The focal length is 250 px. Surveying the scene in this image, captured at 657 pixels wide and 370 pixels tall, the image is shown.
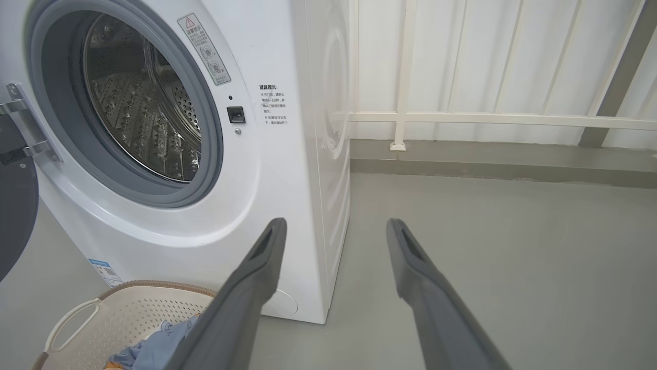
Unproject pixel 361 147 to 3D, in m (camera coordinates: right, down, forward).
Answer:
(0.157, -0.166, 1.183)

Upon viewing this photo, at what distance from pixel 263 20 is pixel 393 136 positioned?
1.004 metres

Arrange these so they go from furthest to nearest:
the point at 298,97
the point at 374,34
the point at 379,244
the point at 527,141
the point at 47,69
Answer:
the point at 527,141, the point at 374,34, the point at 379,244, the point at 47,69, the point at 298,97

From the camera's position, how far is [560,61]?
868mm

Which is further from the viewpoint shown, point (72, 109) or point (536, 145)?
point (536, 145)

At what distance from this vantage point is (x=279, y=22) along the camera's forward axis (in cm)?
25.3

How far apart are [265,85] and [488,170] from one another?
1019 millimetres

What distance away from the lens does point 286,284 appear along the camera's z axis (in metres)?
0.469

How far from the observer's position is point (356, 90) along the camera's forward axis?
105.9 centimetres

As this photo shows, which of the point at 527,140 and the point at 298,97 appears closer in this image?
the point at 298,97

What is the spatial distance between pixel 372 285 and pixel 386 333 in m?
0.119

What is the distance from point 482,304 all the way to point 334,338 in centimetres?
33.7

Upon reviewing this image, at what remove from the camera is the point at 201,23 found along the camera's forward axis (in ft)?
0.917

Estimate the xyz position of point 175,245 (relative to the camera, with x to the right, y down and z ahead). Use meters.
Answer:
(-0.287, 0.118, 0.479)

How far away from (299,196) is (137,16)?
11.44 inches

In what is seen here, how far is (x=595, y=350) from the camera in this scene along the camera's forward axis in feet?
1.471

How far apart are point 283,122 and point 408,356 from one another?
48.4 cm

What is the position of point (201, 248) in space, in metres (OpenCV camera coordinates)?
(-0.230, 0.120, 0.466)

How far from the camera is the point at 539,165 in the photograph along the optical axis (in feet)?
3.152

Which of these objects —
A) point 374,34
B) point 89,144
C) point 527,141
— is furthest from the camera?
point 527,141

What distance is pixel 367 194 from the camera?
978 mm

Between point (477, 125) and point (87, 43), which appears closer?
point (87, 43)

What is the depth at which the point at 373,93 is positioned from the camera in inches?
42.74
